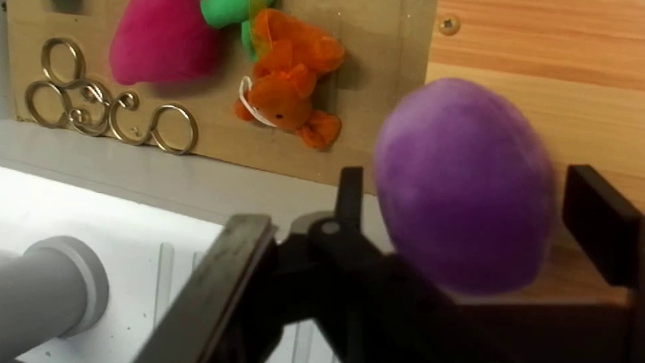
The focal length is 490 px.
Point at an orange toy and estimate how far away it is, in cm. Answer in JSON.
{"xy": [301, 53], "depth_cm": 27.6}
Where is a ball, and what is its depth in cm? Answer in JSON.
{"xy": [464, 173], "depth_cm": 13.7}
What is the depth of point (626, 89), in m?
0.174
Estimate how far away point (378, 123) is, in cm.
31.0
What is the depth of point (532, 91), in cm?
18.2
